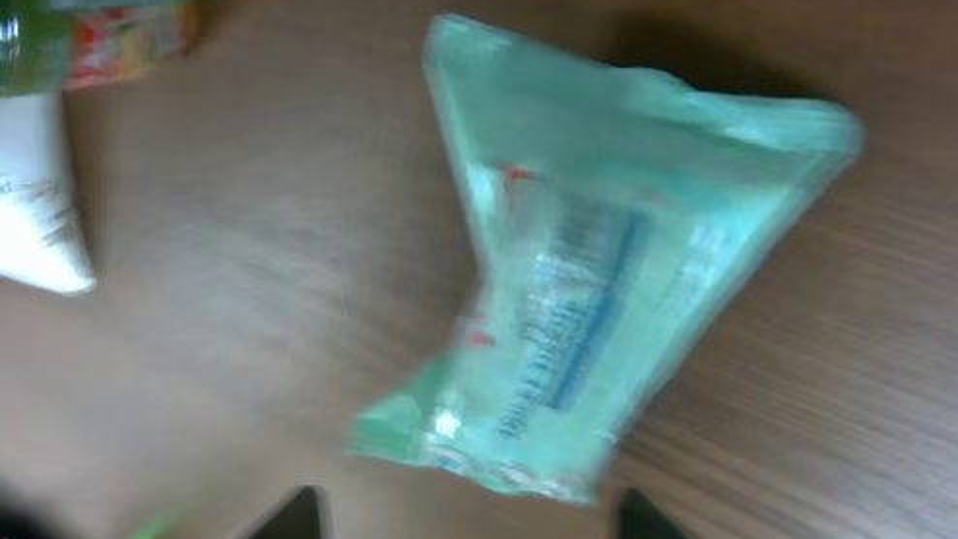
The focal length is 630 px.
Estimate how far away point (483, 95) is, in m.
0.127
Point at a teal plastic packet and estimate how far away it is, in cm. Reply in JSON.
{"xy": [640, 179], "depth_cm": 12.1}
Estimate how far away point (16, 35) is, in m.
0.155
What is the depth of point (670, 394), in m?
0.173
